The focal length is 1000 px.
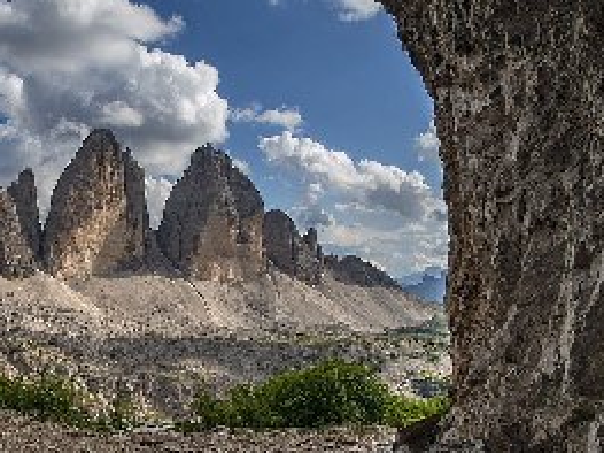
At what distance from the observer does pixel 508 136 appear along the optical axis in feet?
30.7

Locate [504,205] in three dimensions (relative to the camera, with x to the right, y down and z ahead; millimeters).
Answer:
(1820, -188, 9434)

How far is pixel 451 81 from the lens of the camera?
1082cm

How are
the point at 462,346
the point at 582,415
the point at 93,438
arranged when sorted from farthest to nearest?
1. the point at 93,438
2. the point at 462,346
3. the point at 582,415

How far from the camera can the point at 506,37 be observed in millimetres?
9163

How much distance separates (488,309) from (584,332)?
2.08 meters

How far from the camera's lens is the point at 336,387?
75.6ft

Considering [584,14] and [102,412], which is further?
[102,412]

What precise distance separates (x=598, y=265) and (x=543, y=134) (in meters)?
1.41

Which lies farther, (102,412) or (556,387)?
(102,412)

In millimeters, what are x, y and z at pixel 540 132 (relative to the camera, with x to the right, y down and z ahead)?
(2003, -799, 8820)

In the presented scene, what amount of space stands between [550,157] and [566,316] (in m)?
1.33

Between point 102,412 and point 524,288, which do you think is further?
point 102,412

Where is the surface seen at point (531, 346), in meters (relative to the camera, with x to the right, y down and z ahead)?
(1.96, 1.03, 8.96)

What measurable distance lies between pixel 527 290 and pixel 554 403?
1.07m

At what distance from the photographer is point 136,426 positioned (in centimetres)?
2235

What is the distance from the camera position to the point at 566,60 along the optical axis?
8.42 meters

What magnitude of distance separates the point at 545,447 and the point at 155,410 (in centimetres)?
6267

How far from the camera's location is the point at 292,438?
19415mm

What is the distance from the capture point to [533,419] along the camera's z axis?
342 inches

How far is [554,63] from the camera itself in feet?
28.2

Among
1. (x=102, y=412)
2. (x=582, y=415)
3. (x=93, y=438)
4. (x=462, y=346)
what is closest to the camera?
(x=582, y=415)

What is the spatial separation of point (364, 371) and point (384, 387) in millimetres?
701
